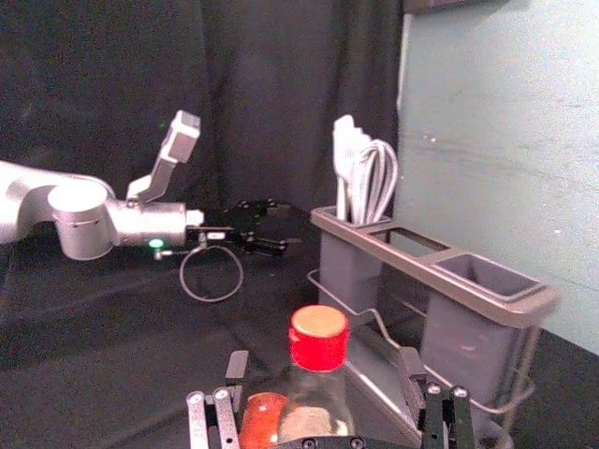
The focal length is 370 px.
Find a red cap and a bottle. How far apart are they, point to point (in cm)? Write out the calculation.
Red cap: at (319, 331), depth ≈ 18.5 cm
Bottle: at (314, 411), depth ≈ 18.5 cm
Gap across the image ≈ 4.0 cm
Depth gap = 18.5 - 18.5 = 0.0 cm
Total distance = sqrt(gap across the image^2 + depth gap^2) = sqrt(4.0^2 + 0.0^2) = 4.0 cm
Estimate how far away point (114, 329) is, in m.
0.468
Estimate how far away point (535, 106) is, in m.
0.708
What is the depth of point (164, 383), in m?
0.387
